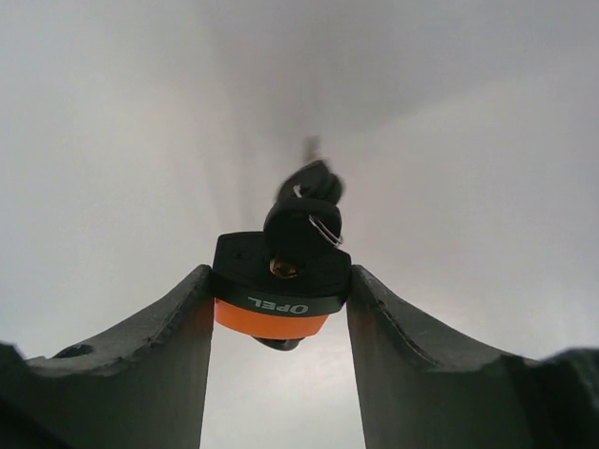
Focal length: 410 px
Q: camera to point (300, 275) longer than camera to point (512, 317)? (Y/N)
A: N
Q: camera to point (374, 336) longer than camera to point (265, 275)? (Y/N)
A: N
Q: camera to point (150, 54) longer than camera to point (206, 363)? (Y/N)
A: Y
